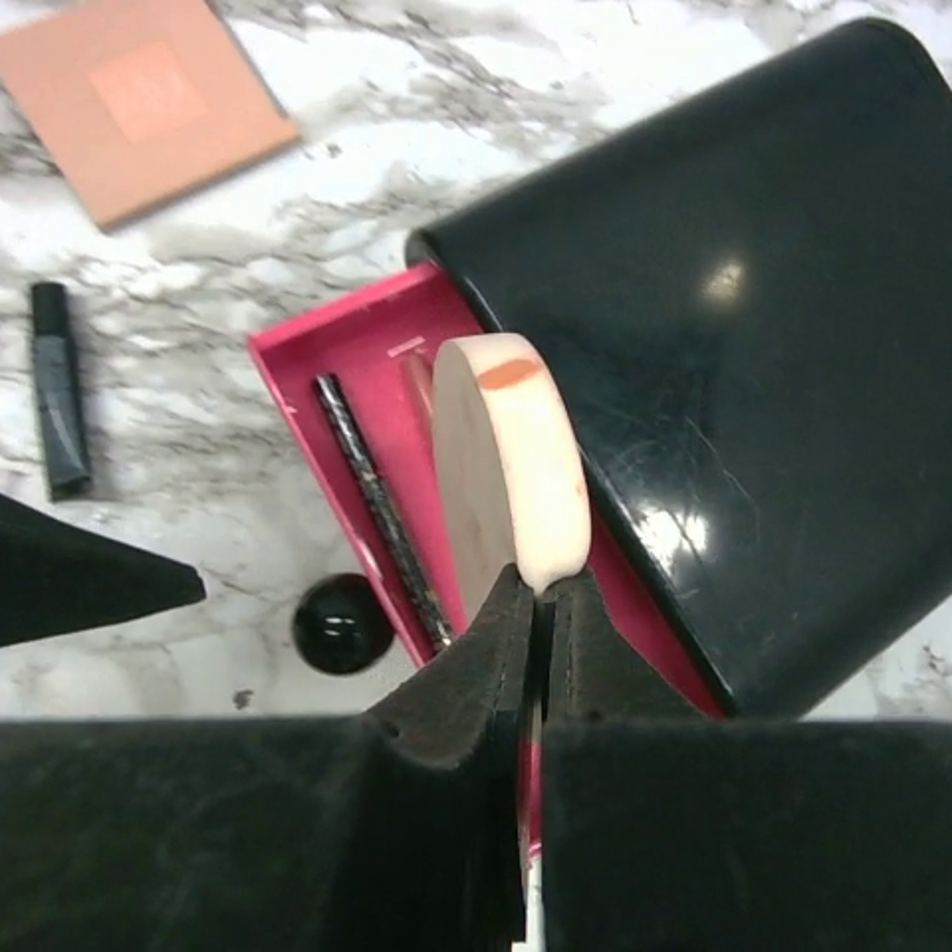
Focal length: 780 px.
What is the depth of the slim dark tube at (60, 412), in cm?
35.0
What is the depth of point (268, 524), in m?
0.370
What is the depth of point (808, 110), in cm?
25.5
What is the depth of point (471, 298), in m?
0.219
